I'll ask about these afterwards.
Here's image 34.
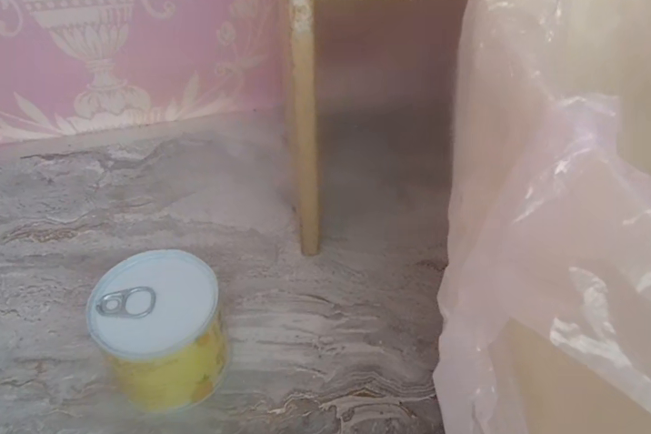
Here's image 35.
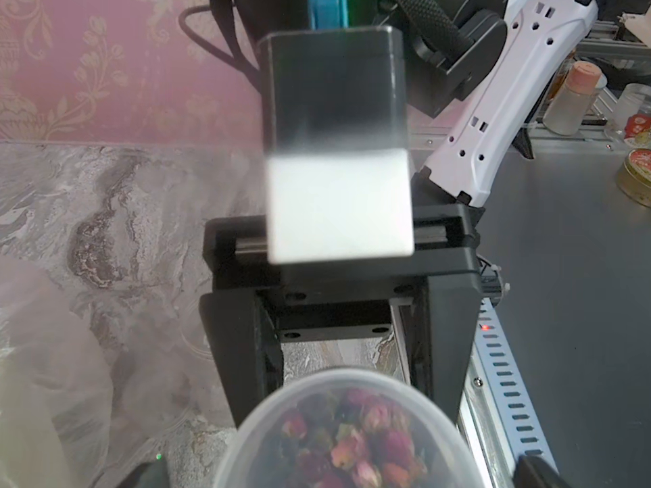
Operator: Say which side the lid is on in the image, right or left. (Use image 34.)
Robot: left
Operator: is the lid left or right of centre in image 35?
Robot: right
